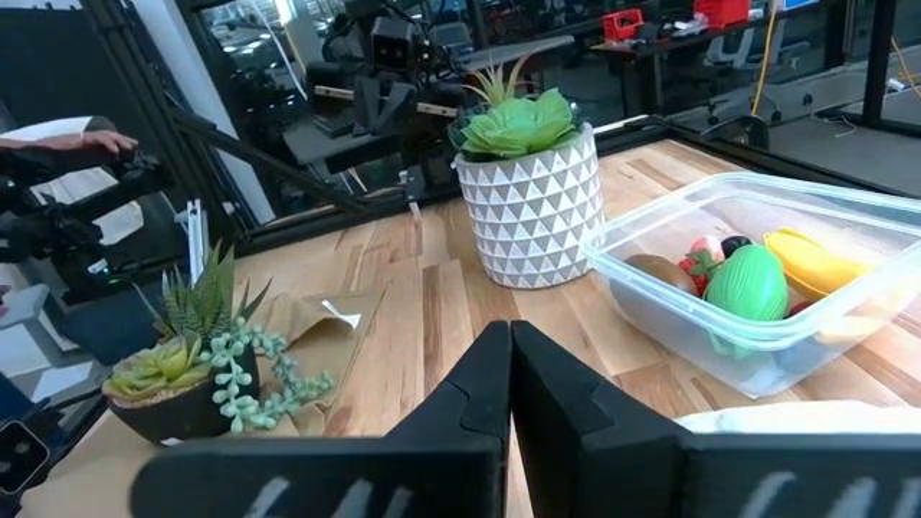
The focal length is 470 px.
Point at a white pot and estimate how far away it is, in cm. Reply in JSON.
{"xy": [533, 194], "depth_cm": 39.3}
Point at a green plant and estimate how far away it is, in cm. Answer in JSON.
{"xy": [164, 367], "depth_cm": 32.4}
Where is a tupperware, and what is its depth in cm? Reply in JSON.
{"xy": [759, 354], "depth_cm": 24.0}
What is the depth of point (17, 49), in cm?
227.3
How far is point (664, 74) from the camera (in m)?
3.65
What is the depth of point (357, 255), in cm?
62.4
